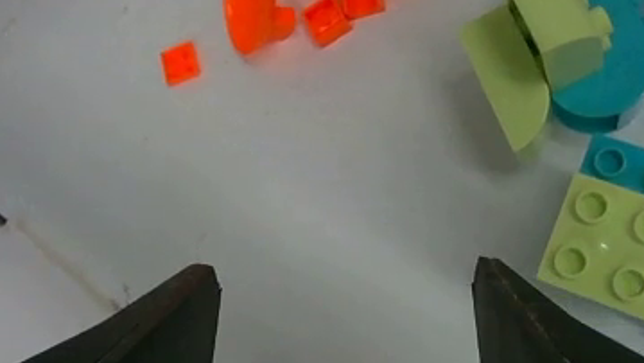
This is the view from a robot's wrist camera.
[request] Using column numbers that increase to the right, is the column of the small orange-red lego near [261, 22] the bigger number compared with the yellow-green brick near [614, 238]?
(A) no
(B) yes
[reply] (A)
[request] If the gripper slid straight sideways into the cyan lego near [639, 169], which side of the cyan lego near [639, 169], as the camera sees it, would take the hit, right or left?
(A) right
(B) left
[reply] (B)
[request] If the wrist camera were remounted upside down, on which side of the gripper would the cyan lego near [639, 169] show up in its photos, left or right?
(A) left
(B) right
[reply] (A)
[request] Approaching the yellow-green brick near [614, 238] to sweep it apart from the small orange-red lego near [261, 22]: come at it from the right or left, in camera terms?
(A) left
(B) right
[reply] (A)
